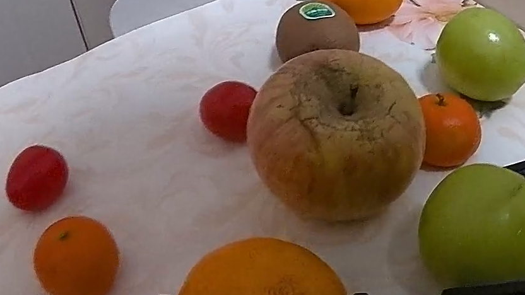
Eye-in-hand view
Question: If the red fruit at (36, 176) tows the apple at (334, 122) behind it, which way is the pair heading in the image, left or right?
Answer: left

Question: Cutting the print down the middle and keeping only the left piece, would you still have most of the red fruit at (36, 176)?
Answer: yes

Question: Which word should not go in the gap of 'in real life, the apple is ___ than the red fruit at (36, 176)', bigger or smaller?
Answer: smaller

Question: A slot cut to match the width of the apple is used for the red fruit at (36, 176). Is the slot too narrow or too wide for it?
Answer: too wide

